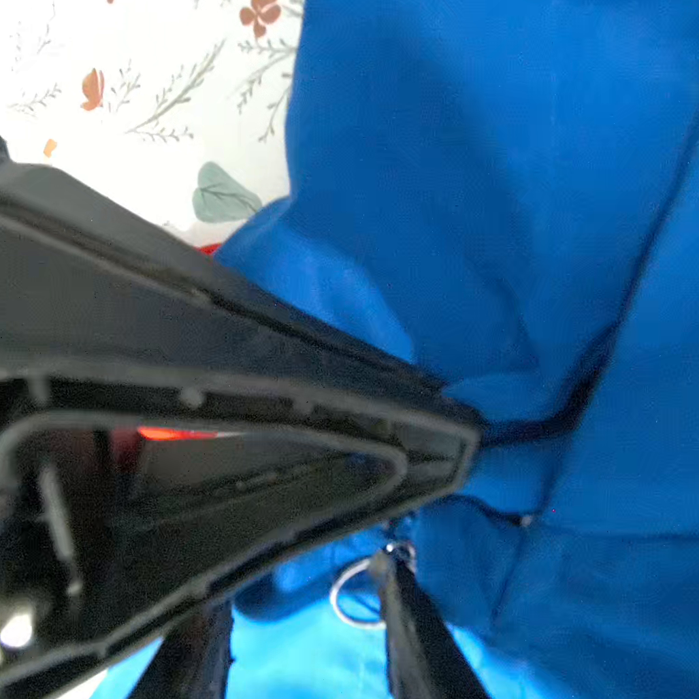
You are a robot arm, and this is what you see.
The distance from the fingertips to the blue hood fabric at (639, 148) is 4 in.
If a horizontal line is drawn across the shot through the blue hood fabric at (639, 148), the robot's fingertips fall below it.
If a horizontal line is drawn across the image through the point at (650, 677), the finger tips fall above it.
